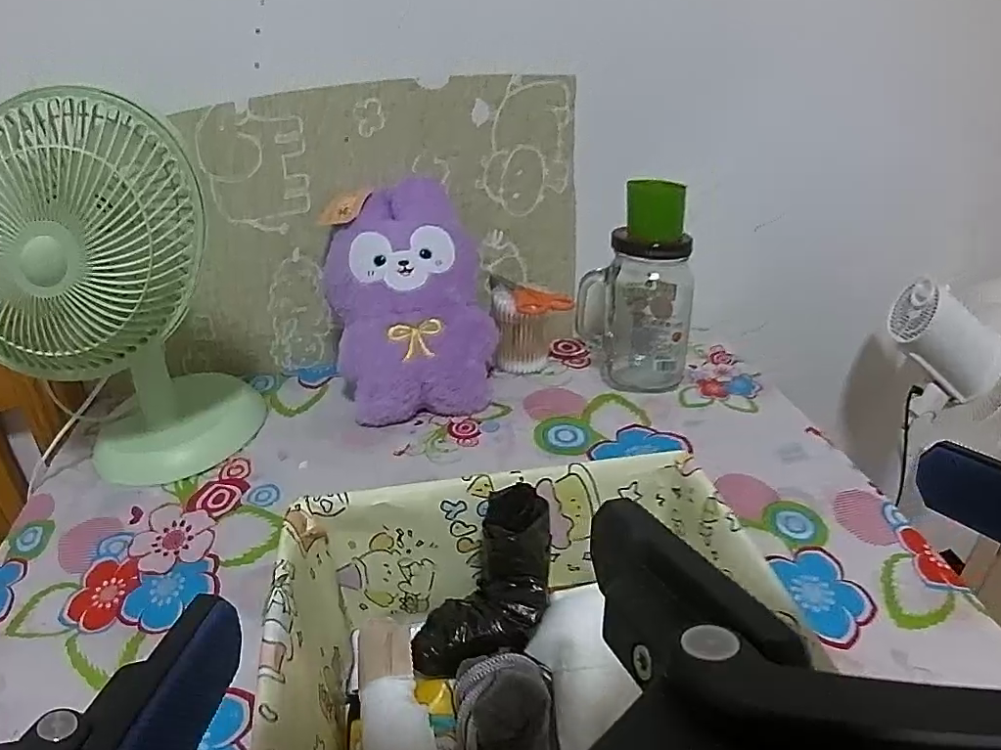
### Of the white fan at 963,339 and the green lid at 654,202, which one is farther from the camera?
the white fan

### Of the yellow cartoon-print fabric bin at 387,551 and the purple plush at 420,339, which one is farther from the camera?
the purple plush

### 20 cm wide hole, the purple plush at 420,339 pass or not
yes

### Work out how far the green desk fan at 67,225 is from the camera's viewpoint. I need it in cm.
~29.6 cm

